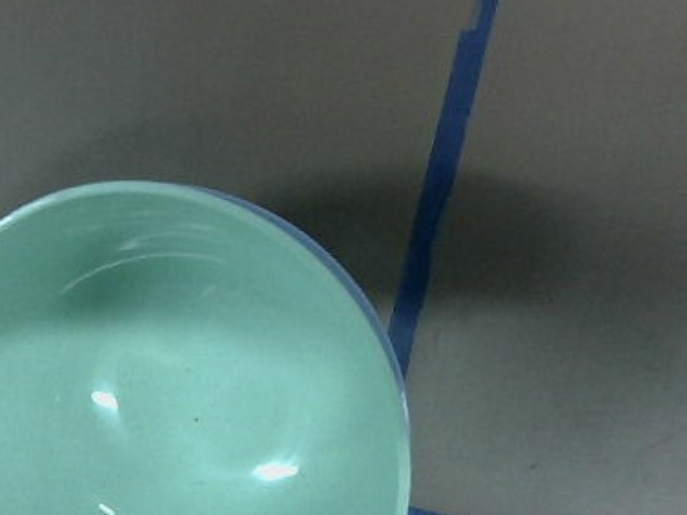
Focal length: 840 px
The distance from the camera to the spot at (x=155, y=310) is 295 millimeters.
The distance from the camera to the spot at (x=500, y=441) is 308 millimeters.
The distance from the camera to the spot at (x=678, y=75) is 297 millimeters.
